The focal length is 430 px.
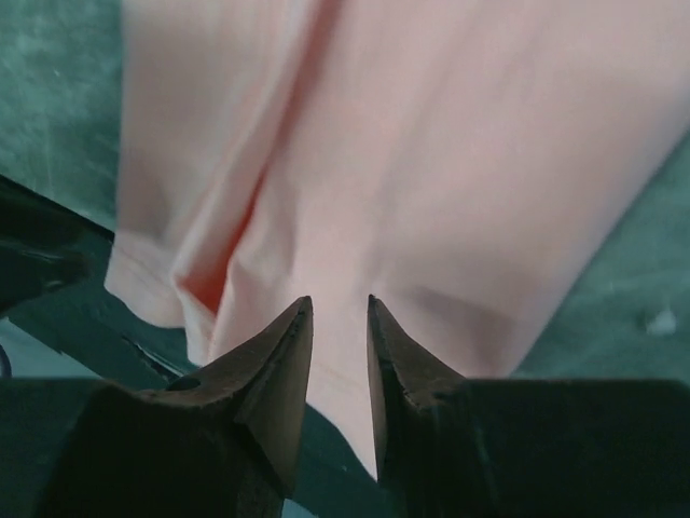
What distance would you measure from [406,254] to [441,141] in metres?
0.045

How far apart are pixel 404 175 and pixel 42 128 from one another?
225 millimetres

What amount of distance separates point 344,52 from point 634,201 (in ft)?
0.353

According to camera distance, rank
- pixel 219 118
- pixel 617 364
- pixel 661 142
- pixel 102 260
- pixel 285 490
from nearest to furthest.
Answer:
pixel 285 490 → pixel 661 142 → pixel 617 364 → pixel 219 118 → pixel 102 260

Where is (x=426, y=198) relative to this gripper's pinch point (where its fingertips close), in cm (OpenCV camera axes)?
(3.2, -4.0, 0.7)

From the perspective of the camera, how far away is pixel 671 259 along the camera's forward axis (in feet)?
0.424

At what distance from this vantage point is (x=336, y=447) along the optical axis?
0.731 feet

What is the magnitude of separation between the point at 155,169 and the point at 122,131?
27 mm

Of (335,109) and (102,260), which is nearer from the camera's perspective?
(335,109)

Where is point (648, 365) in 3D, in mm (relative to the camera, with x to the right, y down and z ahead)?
(101, 37, 143)

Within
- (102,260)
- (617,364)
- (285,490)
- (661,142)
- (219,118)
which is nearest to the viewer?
(285,490)

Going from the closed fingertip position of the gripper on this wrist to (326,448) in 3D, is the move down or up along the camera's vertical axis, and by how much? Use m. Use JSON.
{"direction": "down", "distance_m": 0.084}

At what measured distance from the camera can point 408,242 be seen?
0.166 meters

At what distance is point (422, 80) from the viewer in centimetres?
14.2

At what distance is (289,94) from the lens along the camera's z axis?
16.6 centimetres

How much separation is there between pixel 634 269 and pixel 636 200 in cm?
2.3

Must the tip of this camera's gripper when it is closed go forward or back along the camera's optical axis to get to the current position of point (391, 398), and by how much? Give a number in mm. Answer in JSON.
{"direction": "back", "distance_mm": 81}

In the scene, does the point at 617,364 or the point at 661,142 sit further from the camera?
the point at 617,364

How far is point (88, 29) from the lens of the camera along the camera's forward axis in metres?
0.202

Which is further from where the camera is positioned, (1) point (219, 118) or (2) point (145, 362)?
(2) point (145, 362)

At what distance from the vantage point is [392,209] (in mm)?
164

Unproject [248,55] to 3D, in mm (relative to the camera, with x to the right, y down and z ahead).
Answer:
(-42, -80, 169)

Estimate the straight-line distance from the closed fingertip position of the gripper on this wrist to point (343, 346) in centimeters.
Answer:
5.1

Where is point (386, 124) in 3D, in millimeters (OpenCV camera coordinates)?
(12, -48, 153)

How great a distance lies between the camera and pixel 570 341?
0.152 m

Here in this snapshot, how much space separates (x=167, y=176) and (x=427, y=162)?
0.136 meters

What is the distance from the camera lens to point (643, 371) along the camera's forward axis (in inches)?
5.69
